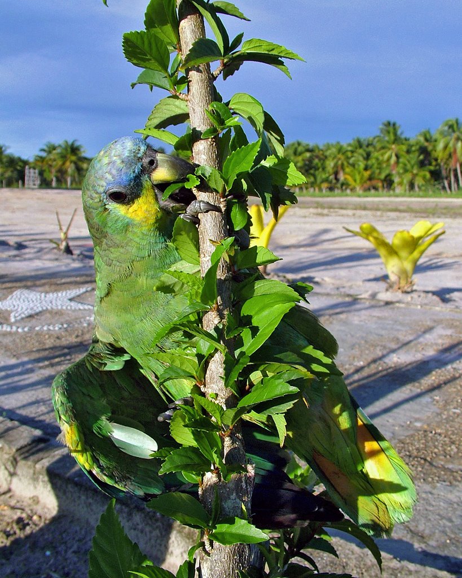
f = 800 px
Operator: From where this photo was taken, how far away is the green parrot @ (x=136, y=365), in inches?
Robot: about 20.1 in
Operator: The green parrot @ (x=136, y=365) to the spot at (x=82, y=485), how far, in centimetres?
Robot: about 23.1 cm
